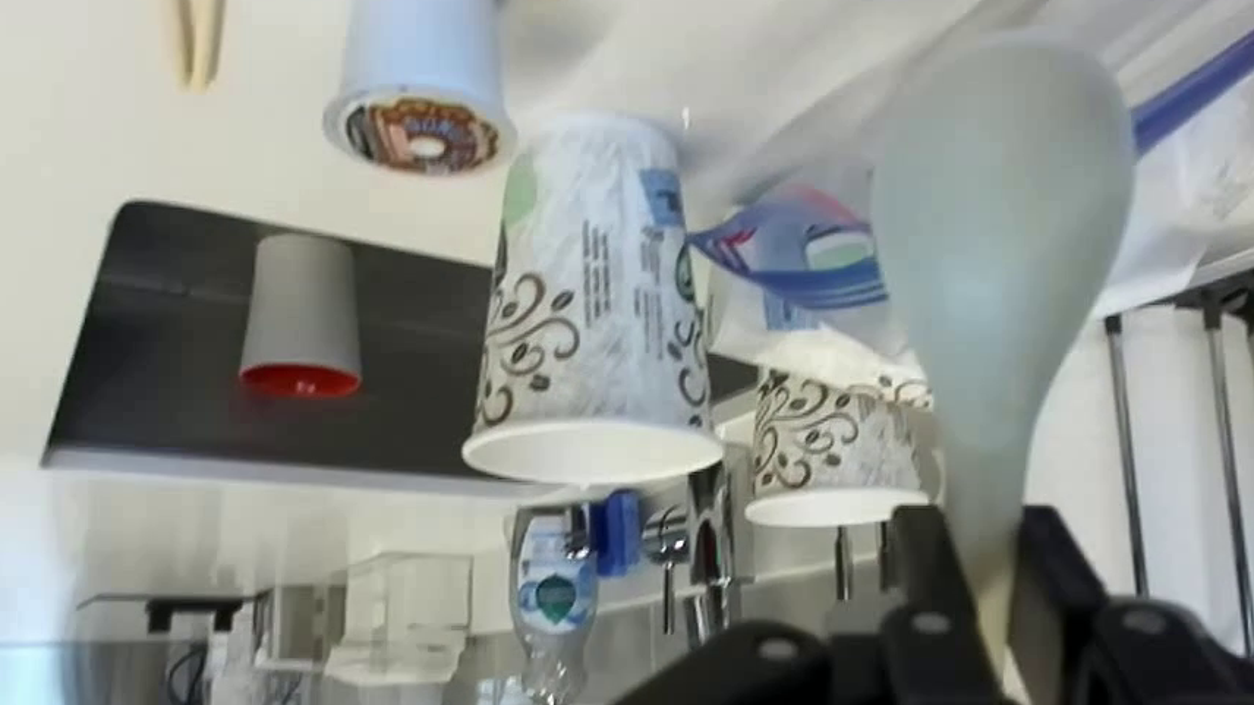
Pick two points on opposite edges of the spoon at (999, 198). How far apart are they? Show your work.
Actual span ≈ 6.1 cm
Edges: (946, 476), (1031, 37)
Span in the image = sqrt((1031 - 946)^2 + (476 - 37)^2) = 447 px
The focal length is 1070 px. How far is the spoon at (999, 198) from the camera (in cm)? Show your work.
Depth = focal length * actual span / span in the image = 1070 * 6.1 / 447 = 14.6 cm
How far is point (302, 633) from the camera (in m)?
1.832
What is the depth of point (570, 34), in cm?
32.5
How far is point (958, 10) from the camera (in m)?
0.323
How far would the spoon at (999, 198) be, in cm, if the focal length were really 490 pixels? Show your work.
Depth = focal length * actual span / span in the image = 490 * 6.1 / 447 = 6.7 cm
